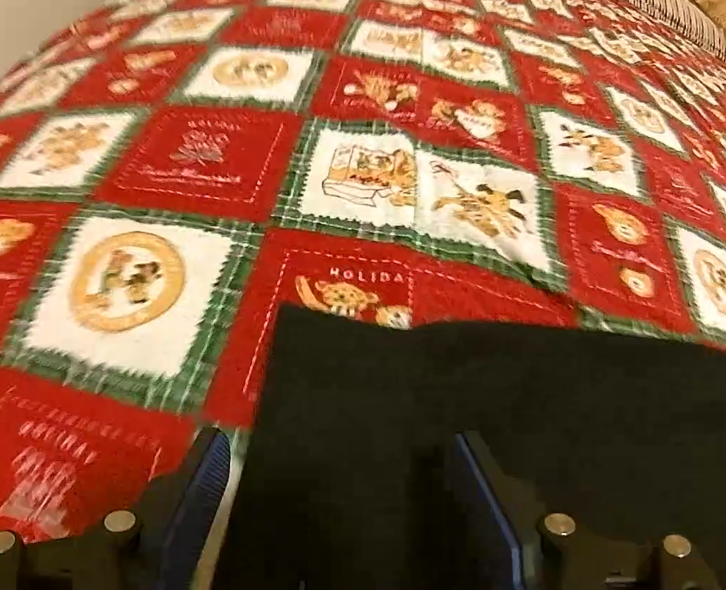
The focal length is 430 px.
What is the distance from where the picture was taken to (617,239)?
8.83 inches

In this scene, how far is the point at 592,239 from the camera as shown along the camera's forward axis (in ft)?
0.73

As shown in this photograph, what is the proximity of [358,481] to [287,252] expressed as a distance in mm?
104

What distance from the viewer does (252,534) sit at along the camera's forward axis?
0.371 feet

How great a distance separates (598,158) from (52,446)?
352 millimetres

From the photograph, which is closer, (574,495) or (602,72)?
(574,495)

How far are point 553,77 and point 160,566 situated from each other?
0.42m

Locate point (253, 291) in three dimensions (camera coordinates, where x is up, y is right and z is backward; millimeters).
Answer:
(2, -45, -174)

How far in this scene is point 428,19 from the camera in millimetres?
383

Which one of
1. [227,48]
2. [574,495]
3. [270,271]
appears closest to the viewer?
[574,495]

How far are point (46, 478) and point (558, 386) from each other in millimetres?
195

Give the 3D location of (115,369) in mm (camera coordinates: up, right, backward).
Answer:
(-27, -94, -144)

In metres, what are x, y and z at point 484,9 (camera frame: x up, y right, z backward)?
(0.367, 0.160, -0.453)

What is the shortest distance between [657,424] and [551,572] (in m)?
0.13

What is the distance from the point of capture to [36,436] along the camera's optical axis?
0.401 feet

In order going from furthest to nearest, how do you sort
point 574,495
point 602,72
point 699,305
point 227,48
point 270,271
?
1. point 602,72
2. point 227,48
3. point 699,305
4. point 270,271
5. point 574,495

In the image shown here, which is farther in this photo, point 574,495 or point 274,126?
point 274,126

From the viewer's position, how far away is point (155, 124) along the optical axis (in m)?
0.23

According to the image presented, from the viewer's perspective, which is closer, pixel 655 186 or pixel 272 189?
pixel 272 189

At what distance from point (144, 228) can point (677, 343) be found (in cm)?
26.8

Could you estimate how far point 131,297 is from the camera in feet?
0.53

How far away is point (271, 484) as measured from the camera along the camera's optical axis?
4.85 inches

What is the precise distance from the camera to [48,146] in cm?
21.6
